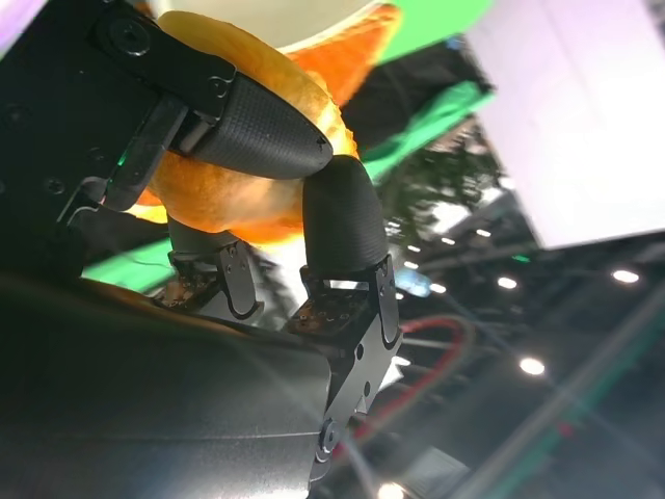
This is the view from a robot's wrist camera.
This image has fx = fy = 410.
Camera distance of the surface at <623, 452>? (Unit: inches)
Approximately 91.6 inches
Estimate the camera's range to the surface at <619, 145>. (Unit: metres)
Approximately 2.038 metres
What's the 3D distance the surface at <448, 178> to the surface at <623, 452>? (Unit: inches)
Approximately 98.5 inches
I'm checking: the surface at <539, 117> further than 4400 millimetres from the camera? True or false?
False
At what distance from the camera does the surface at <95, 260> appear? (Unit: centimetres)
Approximately 77.2 centimetres
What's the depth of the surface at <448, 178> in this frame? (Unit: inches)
Approximately 152.6 inches
